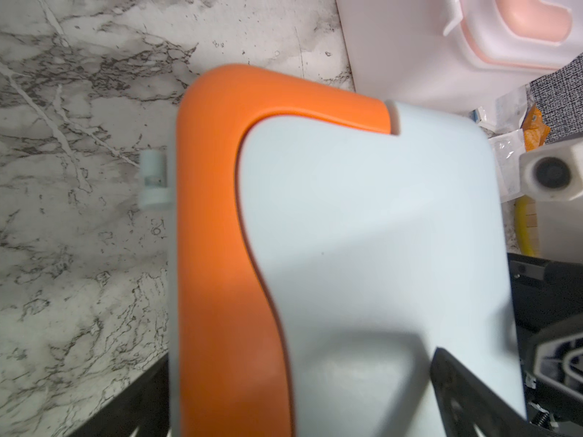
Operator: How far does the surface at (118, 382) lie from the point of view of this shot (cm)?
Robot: 17.6
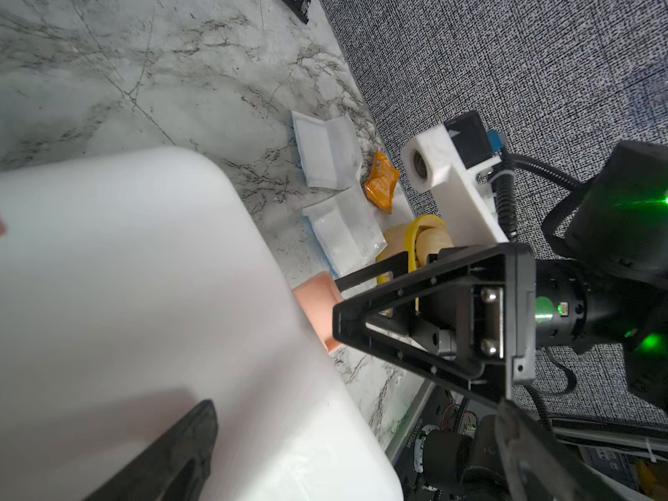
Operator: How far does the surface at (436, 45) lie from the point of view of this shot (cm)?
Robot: 46.5
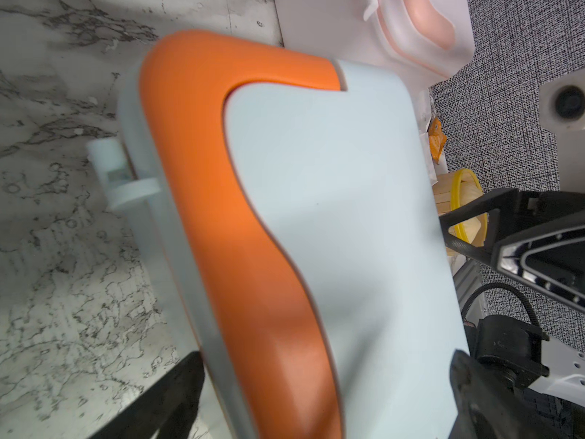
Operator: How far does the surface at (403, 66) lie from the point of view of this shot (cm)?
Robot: 21.4
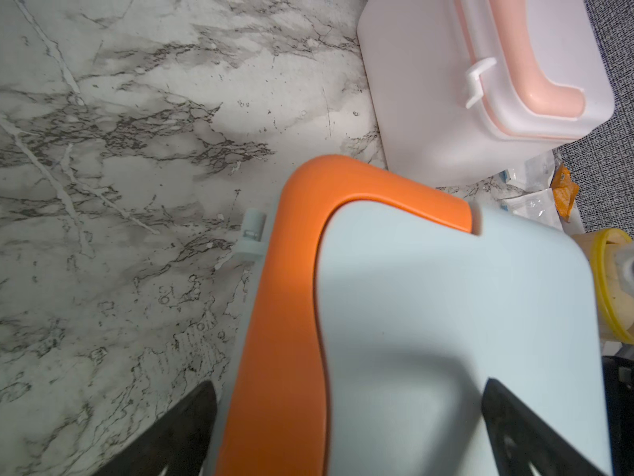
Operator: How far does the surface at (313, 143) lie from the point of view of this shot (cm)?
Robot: 24.5
